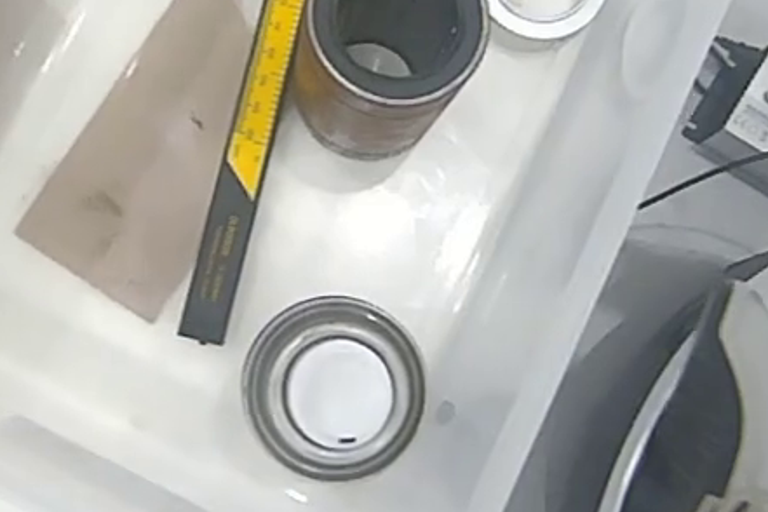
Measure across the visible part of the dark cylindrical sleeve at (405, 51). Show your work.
True size ≈ 4.8 cm
Endpoints: (305, 25), (475, 70)
Size in pixels = √((475 − 305)² + (70 − 25)²) = 176 px
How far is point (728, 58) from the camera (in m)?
1.000
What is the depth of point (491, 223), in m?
0.292
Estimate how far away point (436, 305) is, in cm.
28.8
